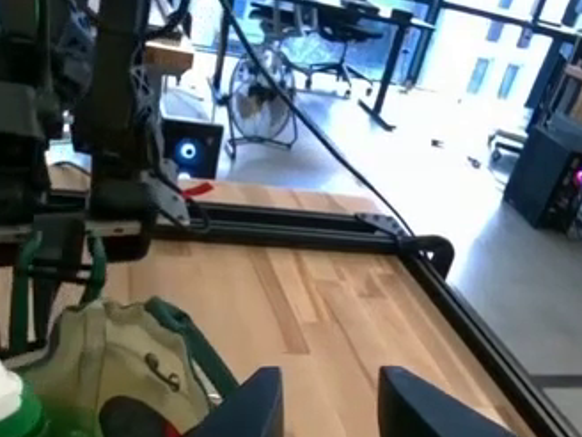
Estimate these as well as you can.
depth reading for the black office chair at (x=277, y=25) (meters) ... 3.610
